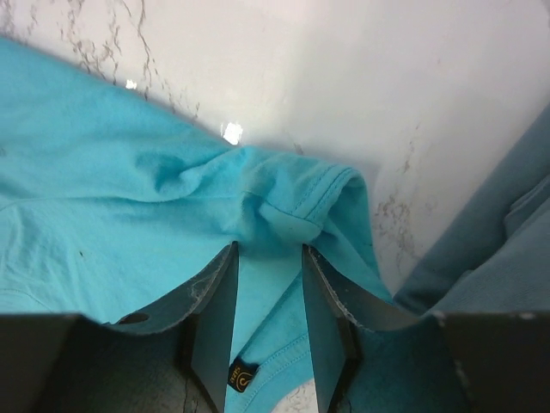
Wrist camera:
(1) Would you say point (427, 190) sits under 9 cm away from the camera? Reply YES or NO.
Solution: NO
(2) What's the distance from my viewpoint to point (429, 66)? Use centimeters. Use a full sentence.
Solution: In camera coordinates, point (429, 66) has a depth of 14.0 cm.
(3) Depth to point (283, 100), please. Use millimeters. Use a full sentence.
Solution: From where the picture was taken, point (283, 100) is about 161 mm away.
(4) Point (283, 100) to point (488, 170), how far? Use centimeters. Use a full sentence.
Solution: The straight-line distance between point (283, 100) and point (488, 170) is 9.6 cm.
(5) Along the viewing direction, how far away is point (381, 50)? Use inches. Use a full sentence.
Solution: From where the picture was taken, point (381, 50) is about 5.7 in away.
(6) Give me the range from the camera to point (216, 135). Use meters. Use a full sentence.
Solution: Point (216, 135) sits 0.175 m from the camera.
